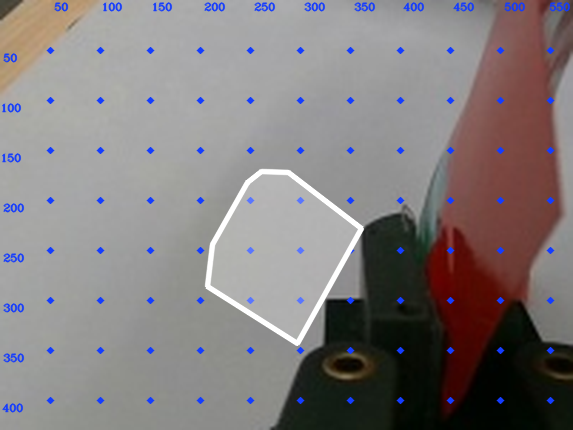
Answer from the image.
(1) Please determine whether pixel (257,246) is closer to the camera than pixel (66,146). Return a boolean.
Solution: True
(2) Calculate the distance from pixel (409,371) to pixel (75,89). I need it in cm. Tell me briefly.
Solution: The distance of pixel (409,371) from pixel (75,89) is about 37.1 cm.
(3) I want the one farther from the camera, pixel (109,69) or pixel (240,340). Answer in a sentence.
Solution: Looking at pixel (109,69) and pixel (240,340), the one further back is pixel (109,69).
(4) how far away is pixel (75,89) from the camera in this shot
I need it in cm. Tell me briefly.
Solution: Pixel (75,89) sits 40.5 cm from the camera.
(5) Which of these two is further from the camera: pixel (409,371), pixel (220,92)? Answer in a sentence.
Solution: Ranking pixel (409,371) and pixel (220,92) by depth, the farther comes out as pixel (220,92).
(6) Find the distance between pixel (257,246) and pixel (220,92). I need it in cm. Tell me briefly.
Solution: distance from pixel (257,246) to pixel (220,92) is roughly 11.7 cm
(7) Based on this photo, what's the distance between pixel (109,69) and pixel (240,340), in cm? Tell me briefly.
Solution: From pixel (109,69) to pixel (240,340) it is 21.8 cm.
